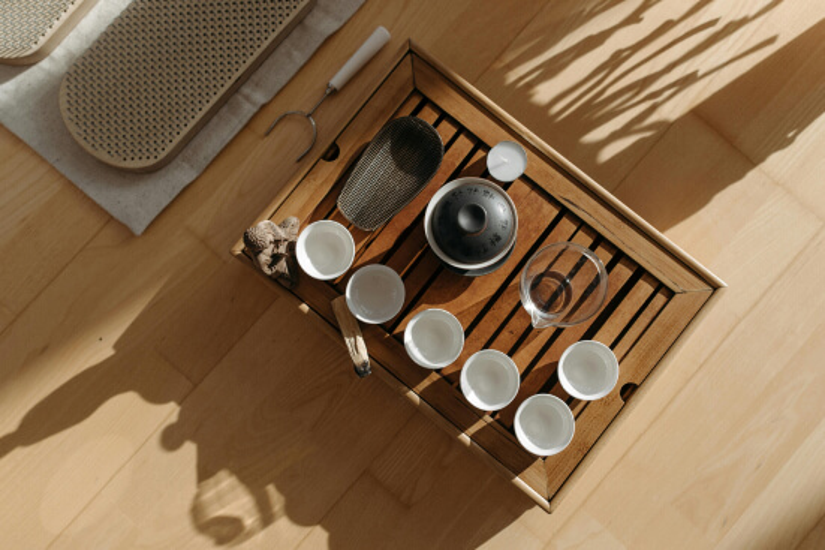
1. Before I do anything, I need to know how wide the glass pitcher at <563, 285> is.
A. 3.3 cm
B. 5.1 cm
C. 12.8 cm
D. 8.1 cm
D
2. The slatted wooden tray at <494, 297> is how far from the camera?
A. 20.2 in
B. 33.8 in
B
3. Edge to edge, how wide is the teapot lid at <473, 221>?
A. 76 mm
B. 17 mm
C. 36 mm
A
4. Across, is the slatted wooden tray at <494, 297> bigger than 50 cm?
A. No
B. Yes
A
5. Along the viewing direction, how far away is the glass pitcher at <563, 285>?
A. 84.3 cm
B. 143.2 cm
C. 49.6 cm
A
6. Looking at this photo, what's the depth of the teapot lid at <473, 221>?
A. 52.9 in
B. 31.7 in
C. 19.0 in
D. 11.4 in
B
